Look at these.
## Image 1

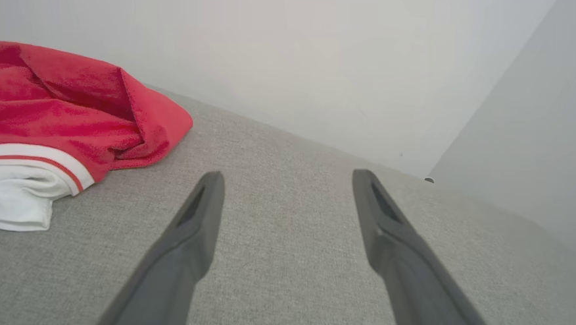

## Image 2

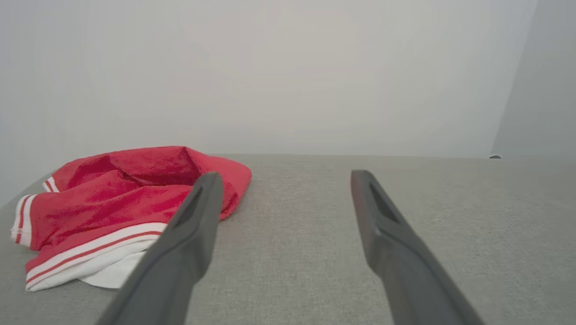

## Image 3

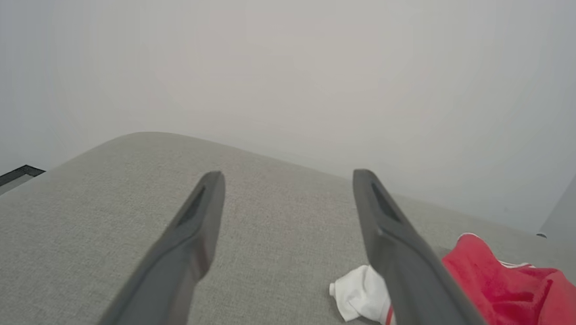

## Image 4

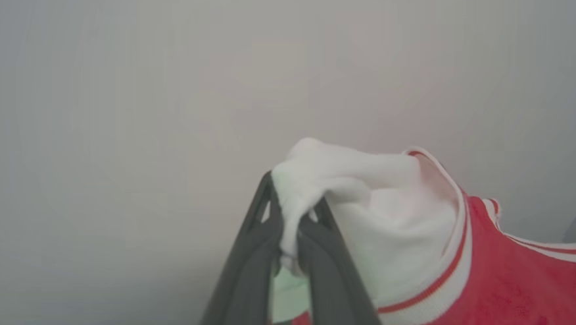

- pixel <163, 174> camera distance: 13.0 in
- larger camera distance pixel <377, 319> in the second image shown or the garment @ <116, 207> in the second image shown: The garment @ <116, 207> in the second image shown
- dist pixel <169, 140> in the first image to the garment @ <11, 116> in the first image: 4.8 in
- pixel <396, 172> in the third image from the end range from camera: 18.4 in
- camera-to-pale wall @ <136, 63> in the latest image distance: 10.1 in
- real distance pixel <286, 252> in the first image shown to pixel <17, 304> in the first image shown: 7.2 in
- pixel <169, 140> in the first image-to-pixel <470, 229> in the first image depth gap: 5.6 in
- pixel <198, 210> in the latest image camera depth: 14.4 in
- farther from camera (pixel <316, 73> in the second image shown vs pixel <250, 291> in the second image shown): Pixel <316, 73> in the second image shown
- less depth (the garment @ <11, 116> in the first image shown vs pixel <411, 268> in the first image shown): Pixel <411, 268> in the first image shown
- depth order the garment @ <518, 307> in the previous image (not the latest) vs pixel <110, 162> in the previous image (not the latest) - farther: Pixel <110, 162> in the previous image (not the latest)
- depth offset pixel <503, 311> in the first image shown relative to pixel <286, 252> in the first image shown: 1.9 in
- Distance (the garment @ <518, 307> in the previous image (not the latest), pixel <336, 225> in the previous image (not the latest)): 7.4 in
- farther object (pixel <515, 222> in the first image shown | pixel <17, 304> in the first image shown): Pixel <515, 222> in the first image shown
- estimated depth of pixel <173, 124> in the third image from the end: 27.8 in
